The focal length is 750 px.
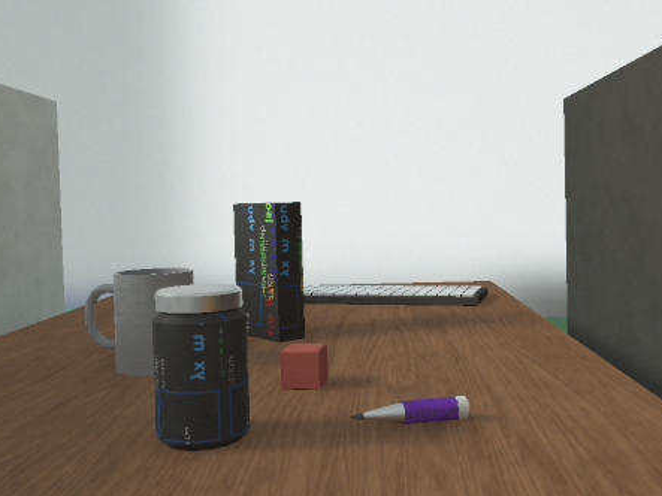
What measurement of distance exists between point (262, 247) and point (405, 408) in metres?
0.410

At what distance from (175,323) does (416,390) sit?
242 mm

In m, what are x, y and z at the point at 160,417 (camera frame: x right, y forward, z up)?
(-0.116, 0.521, -0.115)

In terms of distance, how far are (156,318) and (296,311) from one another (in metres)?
0.402

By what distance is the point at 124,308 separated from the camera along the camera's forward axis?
2.469 ft

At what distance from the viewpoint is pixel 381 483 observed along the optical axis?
445mm

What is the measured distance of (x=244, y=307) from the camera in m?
0.961

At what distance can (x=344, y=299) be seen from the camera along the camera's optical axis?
1.217m

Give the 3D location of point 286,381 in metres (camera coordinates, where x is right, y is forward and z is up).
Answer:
(-0.040, 0.674, -0.119)

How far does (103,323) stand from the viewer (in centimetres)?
110.0

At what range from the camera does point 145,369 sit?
750 millimetres

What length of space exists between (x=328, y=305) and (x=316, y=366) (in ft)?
1.788

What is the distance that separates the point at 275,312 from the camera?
90.4cm

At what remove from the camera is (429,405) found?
555 mm

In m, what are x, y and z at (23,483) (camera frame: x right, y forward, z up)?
(-0.187, 0.469, -0.143)

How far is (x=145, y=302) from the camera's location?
74.6cm
